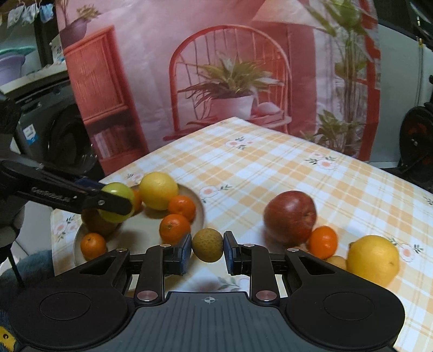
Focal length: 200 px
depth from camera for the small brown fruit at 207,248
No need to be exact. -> 13 cm
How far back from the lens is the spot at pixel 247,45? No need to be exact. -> 51 cm
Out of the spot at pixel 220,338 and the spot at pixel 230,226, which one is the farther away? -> the spot at pixel 230,226
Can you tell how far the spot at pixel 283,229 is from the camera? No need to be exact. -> 19 cm
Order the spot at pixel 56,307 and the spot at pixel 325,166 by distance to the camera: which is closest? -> the spot at pixel 56,307
